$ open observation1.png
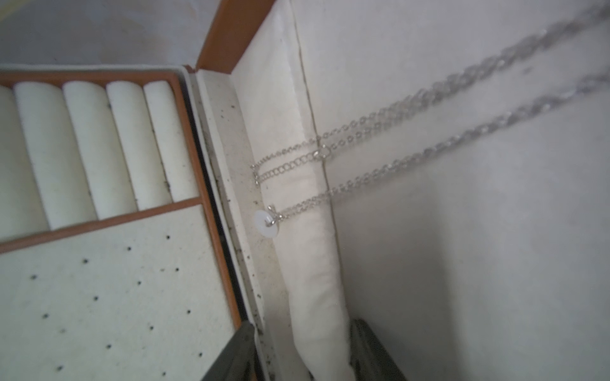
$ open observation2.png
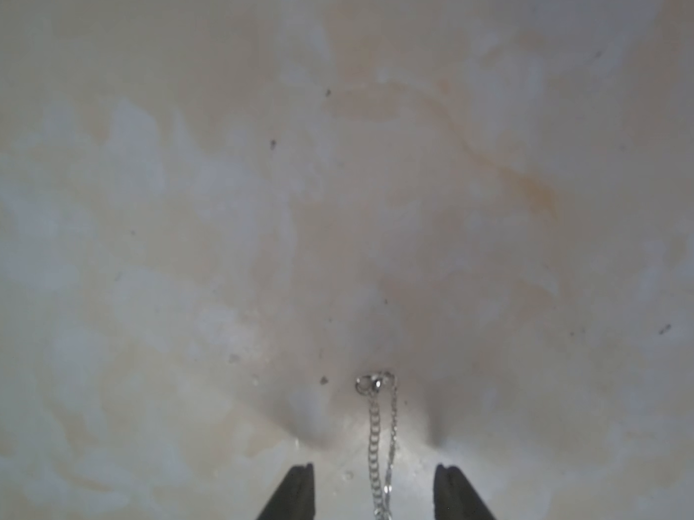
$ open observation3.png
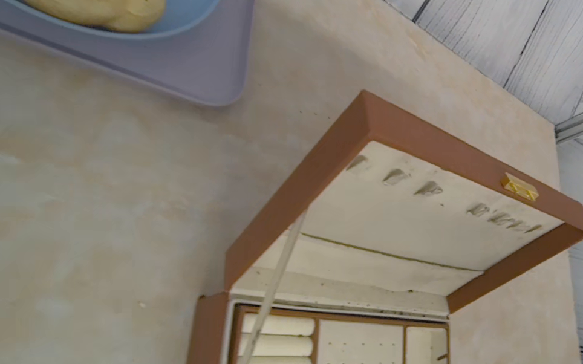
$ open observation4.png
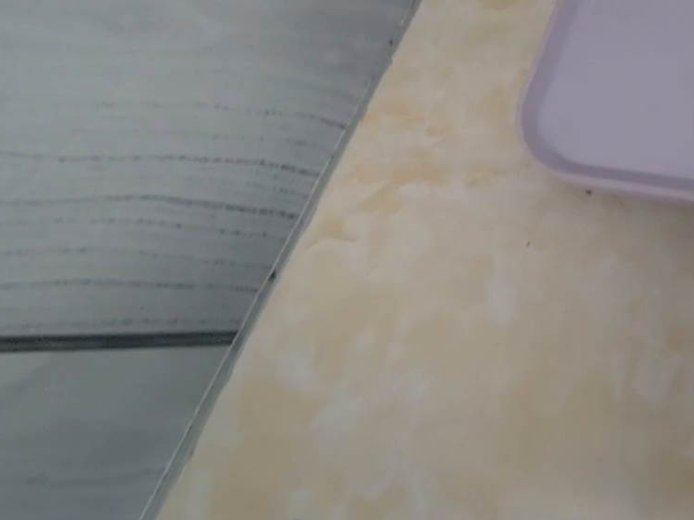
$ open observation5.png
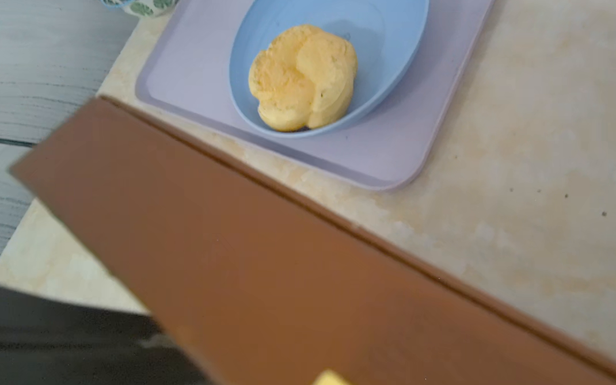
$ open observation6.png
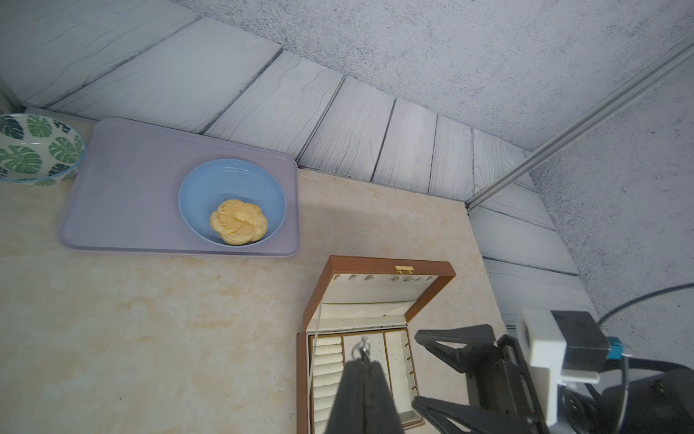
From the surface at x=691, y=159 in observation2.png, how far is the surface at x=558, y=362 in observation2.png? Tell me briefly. The distance is about 5.6 cm.
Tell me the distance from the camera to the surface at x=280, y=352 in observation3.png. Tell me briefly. That's 29.8 cm.
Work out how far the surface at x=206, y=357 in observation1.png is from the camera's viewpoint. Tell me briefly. Roughly 10.2 cm from the viewpoint.
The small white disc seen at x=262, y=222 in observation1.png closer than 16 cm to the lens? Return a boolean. true
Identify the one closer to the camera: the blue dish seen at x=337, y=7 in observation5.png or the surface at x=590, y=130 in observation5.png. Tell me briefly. The surface at x=590, y=130 in observation5.png sits closer.
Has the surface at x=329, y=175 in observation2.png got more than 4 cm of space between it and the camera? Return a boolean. true
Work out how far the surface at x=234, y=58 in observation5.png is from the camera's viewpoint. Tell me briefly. Approximately 39.1 cm.
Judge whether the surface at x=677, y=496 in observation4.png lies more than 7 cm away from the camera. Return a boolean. true
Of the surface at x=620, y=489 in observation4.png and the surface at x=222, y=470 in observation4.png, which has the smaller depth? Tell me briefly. Should be the surface at x=620, y=489 in observation4.png.
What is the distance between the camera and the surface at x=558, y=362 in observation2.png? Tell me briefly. Depth: 8.9 cm.
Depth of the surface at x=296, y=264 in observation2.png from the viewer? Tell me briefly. 9.1 cm from the camera.
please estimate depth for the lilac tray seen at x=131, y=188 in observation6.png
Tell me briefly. 44.2 cm.
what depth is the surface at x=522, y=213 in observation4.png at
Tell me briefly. I'd say 22.8 cm.
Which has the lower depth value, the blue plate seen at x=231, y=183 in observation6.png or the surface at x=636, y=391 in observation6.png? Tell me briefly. The nearer one is the surface at x=636, y=391 in observation6.png.
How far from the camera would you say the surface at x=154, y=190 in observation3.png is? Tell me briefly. Close to 35.5 cm.
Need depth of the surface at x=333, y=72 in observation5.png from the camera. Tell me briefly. Close to 29.7 cm.
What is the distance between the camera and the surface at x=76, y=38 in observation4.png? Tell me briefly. Looks like 30.6 cm.
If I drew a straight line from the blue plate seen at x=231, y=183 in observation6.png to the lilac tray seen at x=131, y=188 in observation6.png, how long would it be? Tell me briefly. About 16.7 cm.
